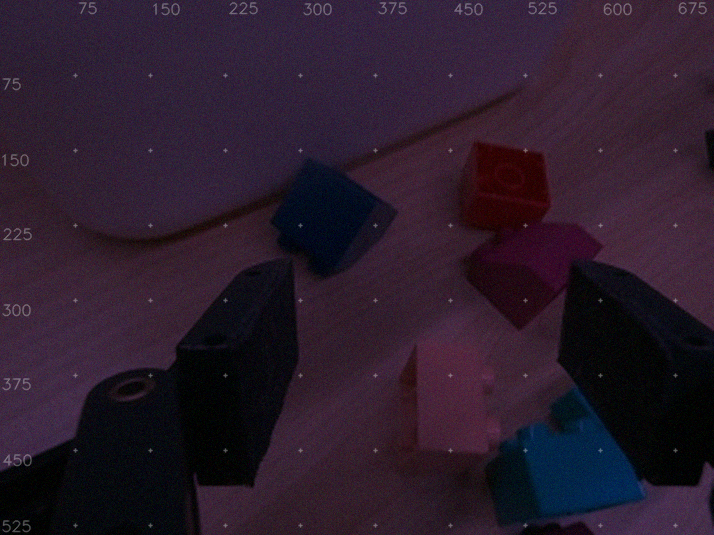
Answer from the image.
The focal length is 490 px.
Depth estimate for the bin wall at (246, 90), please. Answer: Somewhere near 145 mm.
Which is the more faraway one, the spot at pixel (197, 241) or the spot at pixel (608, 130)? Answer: I'd go with the spot at pixel (608, 130).
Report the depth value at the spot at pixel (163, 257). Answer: 184 mm or so.
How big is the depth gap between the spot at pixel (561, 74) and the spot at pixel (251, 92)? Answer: by 133 mm
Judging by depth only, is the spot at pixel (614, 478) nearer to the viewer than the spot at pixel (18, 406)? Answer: yep
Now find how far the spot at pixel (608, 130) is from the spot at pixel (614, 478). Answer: Approximately 198 mm.
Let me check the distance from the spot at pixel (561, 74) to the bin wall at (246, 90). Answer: Looks like 213 mm.
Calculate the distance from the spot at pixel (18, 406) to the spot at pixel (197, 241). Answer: Somewhere around 76 mm.
